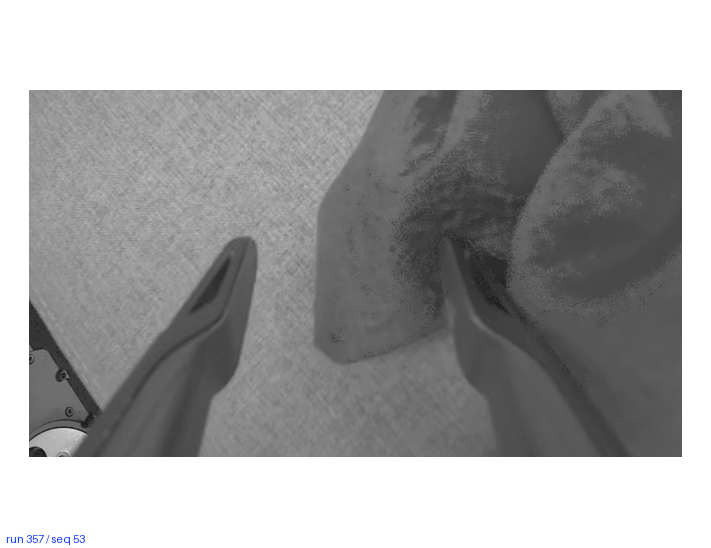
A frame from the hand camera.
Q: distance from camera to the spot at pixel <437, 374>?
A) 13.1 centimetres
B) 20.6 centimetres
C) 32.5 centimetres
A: A)
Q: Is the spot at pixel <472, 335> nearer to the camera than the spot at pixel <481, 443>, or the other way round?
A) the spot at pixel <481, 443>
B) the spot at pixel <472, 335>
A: B)
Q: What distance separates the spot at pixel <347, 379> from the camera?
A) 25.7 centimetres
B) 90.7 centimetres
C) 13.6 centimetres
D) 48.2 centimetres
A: C)
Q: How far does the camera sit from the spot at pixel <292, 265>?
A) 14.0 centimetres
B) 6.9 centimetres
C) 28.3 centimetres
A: A)
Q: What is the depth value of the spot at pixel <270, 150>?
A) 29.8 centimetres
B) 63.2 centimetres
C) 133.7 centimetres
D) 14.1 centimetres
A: D)
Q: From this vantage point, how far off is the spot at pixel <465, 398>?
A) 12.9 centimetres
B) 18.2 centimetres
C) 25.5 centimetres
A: A)
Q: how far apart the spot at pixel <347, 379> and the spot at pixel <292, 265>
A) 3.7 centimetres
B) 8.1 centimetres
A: A)
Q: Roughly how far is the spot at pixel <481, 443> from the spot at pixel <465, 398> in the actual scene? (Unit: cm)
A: 1.2 centimetres
